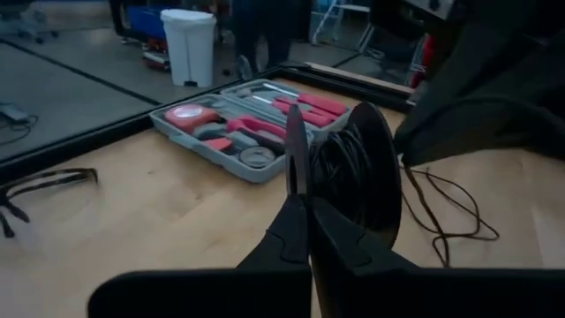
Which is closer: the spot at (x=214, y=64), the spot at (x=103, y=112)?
the spot at (x=103, y=112)
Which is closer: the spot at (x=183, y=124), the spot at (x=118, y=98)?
the spot at (x=183, y=124)
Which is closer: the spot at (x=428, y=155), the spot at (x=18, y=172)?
the spot at (x=428, y=155)
